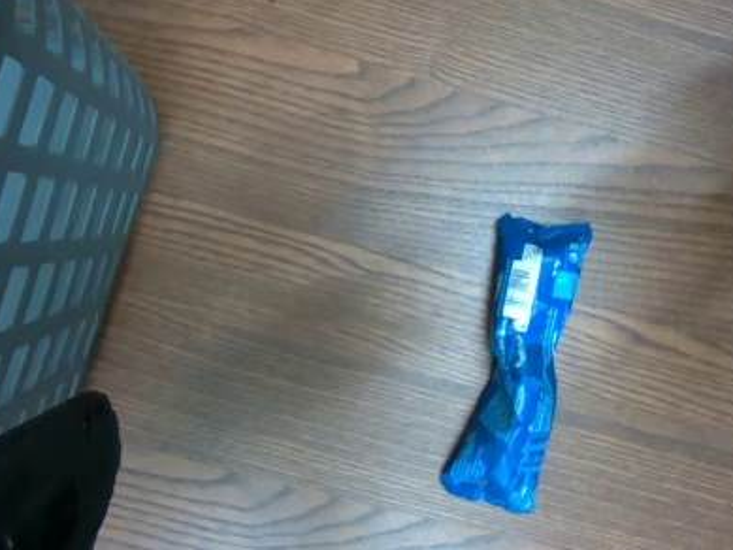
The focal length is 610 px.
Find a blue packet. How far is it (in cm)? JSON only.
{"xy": [494, 466], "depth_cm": 38.2}
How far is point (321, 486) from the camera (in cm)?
40.1
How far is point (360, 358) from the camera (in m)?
0.407
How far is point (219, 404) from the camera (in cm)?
39.9
